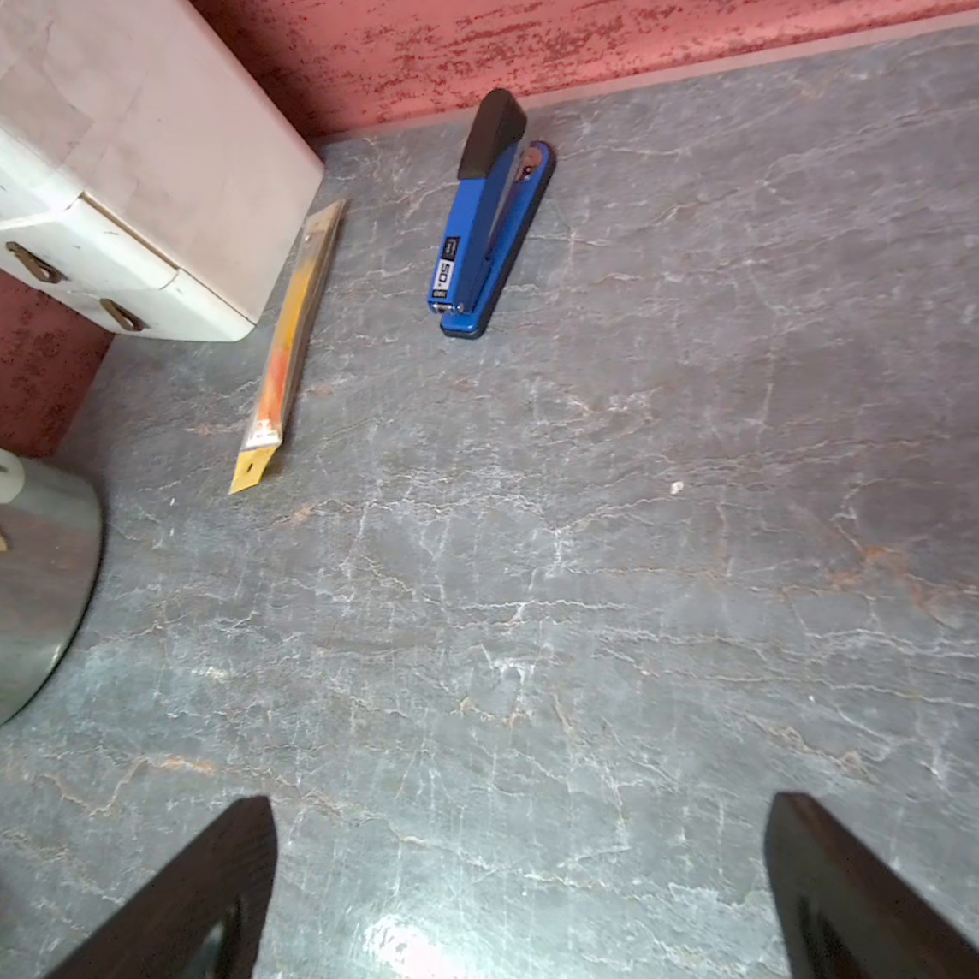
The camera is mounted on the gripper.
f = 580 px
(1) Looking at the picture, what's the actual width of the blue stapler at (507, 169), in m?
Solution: About 0.057 meters, judging by the image.
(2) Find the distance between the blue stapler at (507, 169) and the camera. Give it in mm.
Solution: Maybe 395 millimeters.
